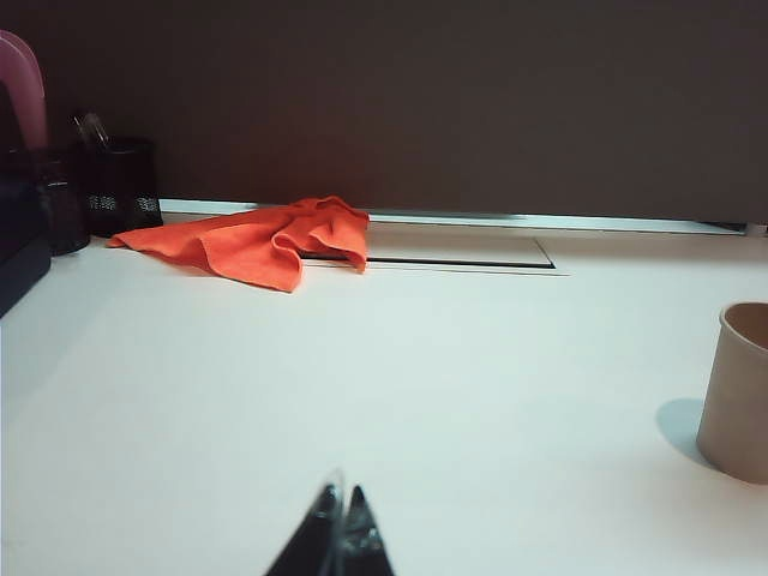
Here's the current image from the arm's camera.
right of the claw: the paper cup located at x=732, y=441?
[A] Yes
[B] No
A
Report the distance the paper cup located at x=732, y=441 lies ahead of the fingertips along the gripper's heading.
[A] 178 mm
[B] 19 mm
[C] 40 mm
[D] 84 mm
A
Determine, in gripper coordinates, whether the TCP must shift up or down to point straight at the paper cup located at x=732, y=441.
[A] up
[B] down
B
